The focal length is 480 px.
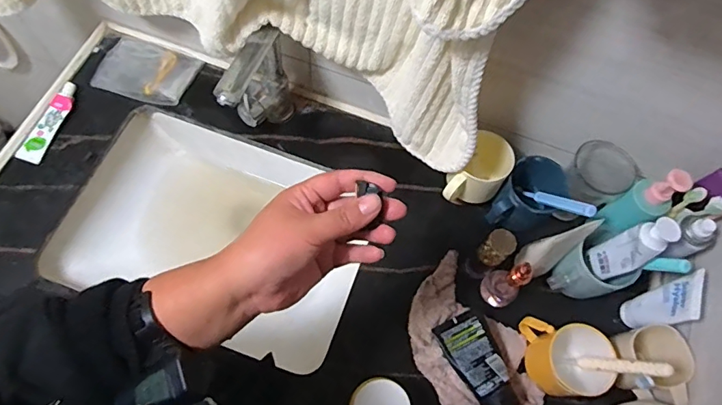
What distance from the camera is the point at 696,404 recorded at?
55.8 centimetres

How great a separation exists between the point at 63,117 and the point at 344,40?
0.461m

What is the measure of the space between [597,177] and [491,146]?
0.578 ft

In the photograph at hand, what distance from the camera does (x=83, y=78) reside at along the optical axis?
2.581ft

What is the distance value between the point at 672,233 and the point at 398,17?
0.395 metres

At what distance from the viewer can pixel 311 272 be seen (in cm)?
38.6

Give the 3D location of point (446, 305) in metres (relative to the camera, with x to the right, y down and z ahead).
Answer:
(0.119, 0.144, 0.669)

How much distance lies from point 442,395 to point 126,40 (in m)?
0.734

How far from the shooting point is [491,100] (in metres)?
0.651

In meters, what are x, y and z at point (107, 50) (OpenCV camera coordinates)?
(-0.417, -0.251, 0.805)

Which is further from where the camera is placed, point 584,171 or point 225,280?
point 584,171

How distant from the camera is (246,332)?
2.618 feet

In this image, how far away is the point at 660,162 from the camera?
662mm

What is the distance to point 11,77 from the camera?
4.820 ft

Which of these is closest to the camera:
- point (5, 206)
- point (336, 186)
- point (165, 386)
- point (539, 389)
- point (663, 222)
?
point (165, 386)

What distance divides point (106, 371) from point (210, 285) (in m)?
0.094

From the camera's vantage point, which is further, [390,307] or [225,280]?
[390,307]

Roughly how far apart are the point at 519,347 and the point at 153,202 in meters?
0.643

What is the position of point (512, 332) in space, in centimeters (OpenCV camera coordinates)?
(21.1, 18.2, 66.6)

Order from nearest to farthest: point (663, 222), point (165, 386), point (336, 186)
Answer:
1. point (165, 386)
2. point (336, 186)
3. point (663, 222)

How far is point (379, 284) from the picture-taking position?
2.242ft

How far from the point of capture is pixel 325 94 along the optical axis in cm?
78.6

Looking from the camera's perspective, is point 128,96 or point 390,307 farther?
point 128,96
